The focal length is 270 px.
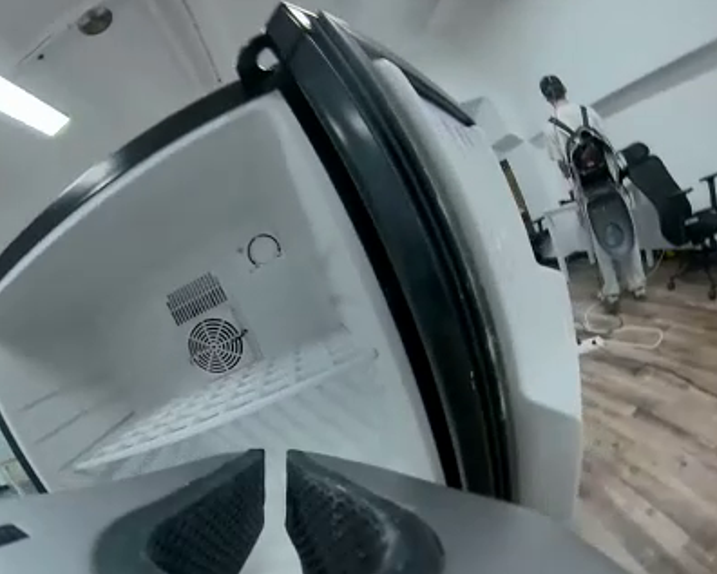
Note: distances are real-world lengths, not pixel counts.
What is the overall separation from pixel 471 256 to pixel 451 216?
2.3cm

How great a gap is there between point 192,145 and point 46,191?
12.245 ft

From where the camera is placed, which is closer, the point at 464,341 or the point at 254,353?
the point at 464,341

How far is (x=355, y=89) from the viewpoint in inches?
4.98

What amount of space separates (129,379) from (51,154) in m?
3.266

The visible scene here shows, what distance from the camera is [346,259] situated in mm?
179

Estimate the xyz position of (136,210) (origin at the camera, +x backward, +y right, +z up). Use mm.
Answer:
(-170, -172, 67)

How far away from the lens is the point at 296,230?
0.350m

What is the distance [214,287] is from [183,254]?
6.3cm

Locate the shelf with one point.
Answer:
(223, 399)

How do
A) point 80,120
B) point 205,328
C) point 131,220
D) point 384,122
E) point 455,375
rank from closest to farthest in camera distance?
point 384,122, point 455,375, point 131,220, point 205,328, point 80,120

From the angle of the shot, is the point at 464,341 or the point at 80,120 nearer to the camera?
the point at 464,341

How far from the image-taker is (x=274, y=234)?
353 mm

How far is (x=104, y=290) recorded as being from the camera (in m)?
0.261

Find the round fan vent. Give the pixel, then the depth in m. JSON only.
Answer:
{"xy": [216, 344], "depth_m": 0.334}

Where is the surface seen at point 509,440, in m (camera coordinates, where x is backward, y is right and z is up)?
(-0.152, 0.098, -0.090)

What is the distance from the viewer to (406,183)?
13.5 cm

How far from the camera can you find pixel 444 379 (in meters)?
0.156

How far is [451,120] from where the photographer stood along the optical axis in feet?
1.060
